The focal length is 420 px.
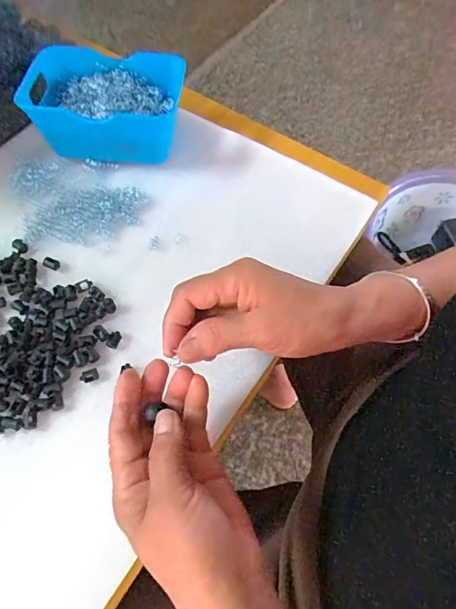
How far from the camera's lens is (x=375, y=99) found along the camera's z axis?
1183 mm

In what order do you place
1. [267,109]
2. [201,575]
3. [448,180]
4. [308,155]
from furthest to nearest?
[267,109]
[448,180]
[308,155]
[201,575]

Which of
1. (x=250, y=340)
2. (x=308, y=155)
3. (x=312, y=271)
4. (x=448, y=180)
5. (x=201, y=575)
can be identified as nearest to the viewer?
(x=201, y=575)

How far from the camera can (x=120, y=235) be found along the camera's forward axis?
41.1 centimetres

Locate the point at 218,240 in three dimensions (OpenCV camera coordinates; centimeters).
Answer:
(-0.9, -6.2, 40.9)

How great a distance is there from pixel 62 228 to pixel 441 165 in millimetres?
1050

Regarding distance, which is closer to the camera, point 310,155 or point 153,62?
point 153,62

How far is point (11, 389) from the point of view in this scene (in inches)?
13.29

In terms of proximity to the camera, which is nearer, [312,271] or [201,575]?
[201,575]

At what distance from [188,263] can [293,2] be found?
1094 millimetres

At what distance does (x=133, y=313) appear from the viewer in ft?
1.238

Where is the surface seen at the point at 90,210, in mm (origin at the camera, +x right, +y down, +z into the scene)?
(-137, -93, 419)

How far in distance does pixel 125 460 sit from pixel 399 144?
1130 mm

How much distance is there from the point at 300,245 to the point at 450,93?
3.635ft

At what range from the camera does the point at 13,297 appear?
0.376 meters

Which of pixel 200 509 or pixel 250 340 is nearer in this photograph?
pixel 200 509

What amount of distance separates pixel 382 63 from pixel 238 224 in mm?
1075

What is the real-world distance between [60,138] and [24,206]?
0.077 meters

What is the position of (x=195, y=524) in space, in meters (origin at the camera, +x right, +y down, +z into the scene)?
(-0.018, 0.120, 0.230)

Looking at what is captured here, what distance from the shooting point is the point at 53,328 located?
36.1 cm

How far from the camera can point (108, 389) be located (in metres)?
0.349

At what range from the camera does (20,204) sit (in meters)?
0.421

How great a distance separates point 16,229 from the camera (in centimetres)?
40.8
